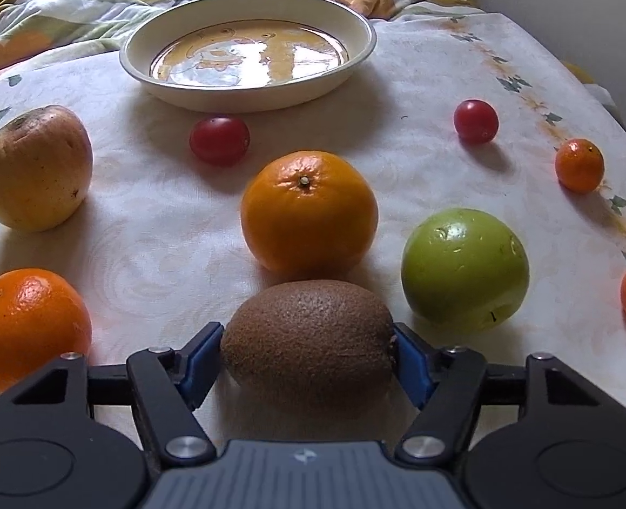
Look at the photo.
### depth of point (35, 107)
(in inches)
Point (35, 107) sits about 10.3 inches away.

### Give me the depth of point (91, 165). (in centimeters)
It's 18.8 centimeters away.

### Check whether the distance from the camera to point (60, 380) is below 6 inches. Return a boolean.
True

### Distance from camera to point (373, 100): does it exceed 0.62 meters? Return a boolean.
False

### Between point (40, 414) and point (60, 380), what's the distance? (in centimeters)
About 2.1 centimeters apart.

